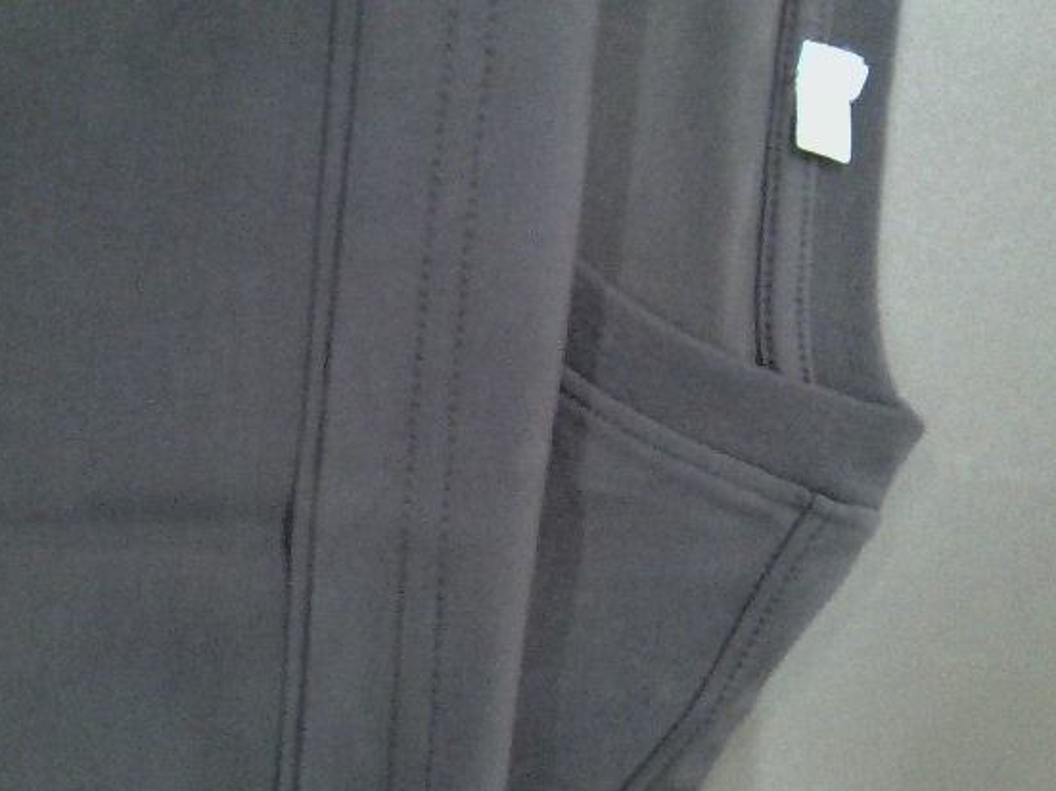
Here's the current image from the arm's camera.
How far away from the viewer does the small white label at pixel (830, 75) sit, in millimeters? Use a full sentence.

The z-distance from the camera to the small white label at pixel (830, 75) is 153 millimeters.

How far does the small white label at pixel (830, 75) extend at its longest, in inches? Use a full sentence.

Measured end to end, the small white label at pixel (830, 75) is approximately 0.7 inches.

